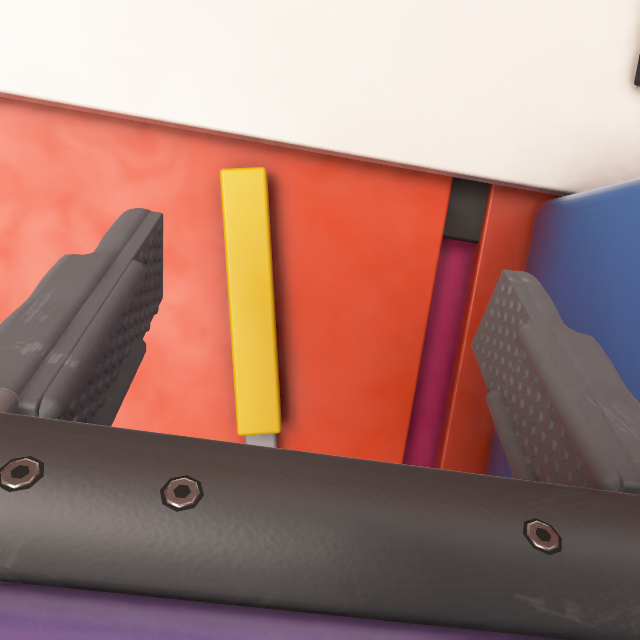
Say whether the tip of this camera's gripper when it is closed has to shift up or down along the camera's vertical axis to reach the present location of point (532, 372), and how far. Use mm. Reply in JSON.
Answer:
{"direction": "down", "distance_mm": 23}

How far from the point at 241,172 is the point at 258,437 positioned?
0.131m

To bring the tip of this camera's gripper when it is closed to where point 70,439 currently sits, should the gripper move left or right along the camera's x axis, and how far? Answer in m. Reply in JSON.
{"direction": "left", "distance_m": 0.033}

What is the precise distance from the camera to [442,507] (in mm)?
64

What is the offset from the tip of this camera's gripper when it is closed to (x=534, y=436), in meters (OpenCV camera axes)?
(0.046, 0.037, -0.034)

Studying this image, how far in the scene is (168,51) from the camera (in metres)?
0.240

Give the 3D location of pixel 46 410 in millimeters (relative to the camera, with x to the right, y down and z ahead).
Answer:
(-42, 14, 81)

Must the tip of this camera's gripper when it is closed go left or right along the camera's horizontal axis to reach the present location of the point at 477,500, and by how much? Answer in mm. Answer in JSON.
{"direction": "right", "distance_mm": 17}

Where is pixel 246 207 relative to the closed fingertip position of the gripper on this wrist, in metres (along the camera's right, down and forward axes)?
(-0.037, -0.043, 0.095)

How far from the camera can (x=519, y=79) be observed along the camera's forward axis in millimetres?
252

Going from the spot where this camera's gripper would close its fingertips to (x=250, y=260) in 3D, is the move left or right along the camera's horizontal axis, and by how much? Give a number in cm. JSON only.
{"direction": "left", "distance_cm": 3.6}

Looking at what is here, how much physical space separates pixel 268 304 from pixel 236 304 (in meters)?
0.015

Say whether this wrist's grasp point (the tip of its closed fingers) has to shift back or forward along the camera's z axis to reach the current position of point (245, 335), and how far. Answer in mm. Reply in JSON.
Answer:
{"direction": "forward", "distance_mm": 102}

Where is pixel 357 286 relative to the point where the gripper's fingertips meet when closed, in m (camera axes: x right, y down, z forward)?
(0.017, -0.007, 0.117)

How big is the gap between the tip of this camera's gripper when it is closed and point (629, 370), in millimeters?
112

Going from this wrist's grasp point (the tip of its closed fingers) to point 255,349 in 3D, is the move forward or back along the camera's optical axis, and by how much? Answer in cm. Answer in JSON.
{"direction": "forward", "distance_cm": 10.3}

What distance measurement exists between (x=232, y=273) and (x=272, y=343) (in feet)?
0.127

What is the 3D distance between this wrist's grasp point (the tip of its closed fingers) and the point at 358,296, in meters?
0.119

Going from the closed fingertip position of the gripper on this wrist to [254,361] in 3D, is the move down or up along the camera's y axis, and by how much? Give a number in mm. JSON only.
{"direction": "down", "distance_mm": 31}

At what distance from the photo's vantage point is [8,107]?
249mm
